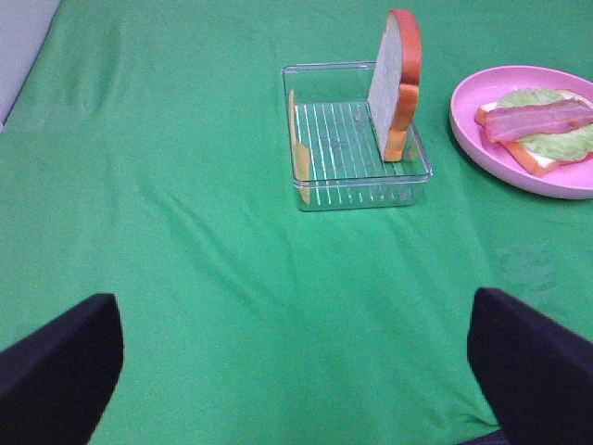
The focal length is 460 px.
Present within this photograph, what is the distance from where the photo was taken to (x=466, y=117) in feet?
1.782

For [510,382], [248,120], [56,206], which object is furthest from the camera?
[248,120]

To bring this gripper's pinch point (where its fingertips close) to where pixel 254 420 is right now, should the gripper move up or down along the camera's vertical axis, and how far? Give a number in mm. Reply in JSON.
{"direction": "down", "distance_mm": 127}

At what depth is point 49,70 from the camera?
0.602 metres

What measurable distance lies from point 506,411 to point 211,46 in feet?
2.058

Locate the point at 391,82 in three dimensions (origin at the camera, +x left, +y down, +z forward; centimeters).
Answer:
(-9.7, -12.0, 45.9)

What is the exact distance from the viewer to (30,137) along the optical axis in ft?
1.710

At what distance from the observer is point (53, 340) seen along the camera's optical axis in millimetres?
91

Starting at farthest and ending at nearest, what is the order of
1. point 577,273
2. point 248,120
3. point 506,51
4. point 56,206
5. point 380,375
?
point 506,51 → point 248,120 → point 56,206 → point 577,273 → point 380,375

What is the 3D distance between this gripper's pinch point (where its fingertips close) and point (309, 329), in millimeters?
270

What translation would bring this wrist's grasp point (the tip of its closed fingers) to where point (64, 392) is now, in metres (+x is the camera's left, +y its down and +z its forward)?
(0.046, 0.007, -0.028)

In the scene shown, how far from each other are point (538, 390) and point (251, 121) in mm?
486

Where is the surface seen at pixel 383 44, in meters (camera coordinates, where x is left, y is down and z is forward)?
(-0.093, -0.166, 0.483)

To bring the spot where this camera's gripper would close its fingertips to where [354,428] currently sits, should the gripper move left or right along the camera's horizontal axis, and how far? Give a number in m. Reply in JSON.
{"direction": "right", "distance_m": 0.043}

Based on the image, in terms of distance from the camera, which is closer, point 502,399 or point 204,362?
point 502,399

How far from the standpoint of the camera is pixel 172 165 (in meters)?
0.499

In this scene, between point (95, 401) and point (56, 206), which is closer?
point (95, 401)

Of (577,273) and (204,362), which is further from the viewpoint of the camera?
(577,273)

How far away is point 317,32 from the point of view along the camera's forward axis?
678mm

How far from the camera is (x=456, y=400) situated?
346mm

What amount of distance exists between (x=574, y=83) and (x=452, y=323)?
1.193ft

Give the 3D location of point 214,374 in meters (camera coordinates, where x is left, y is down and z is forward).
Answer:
(0.062, 0.133, 0.356)

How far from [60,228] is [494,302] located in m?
0.431

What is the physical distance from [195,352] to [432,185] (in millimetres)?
290

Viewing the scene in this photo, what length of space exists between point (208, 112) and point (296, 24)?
233mm

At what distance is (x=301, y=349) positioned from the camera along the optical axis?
14.54 inches

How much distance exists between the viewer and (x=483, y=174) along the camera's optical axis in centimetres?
49.7
